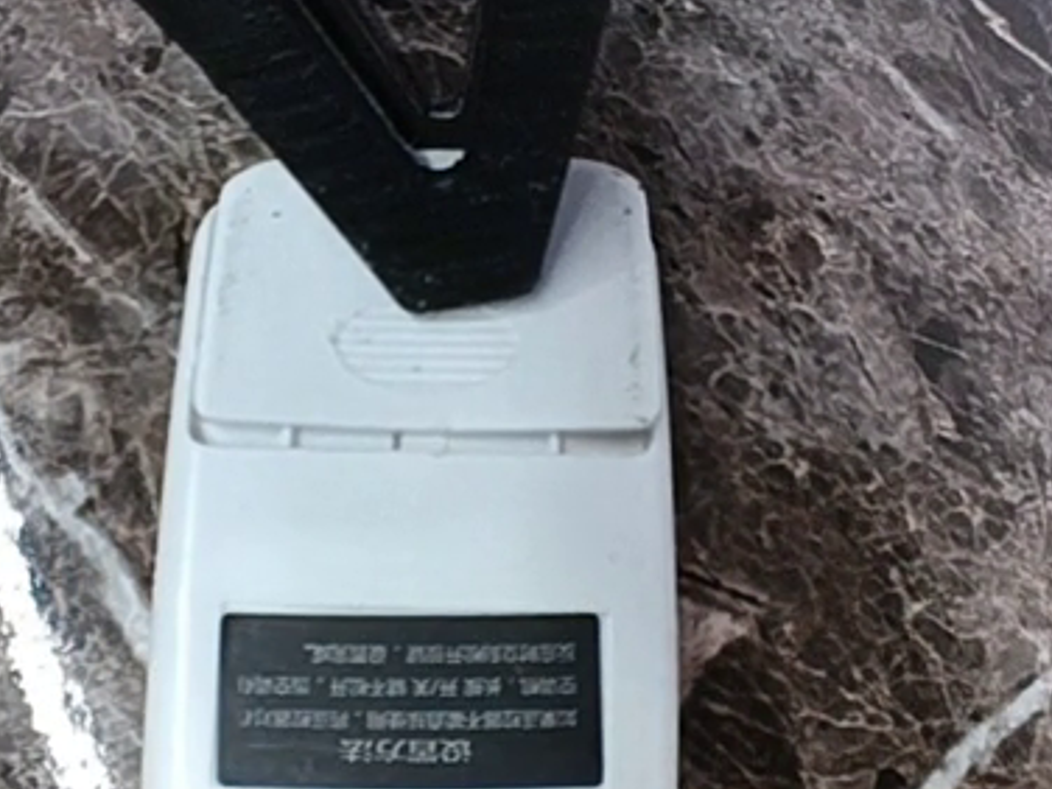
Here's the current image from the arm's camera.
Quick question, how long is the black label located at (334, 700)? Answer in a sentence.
Based on the photo, the length of the black label located at (334, 700) is estimated at 37 mm.
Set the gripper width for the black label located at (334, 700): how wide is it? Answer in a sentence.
The breadth of the black label located at (334, 700) is about 16 mm.
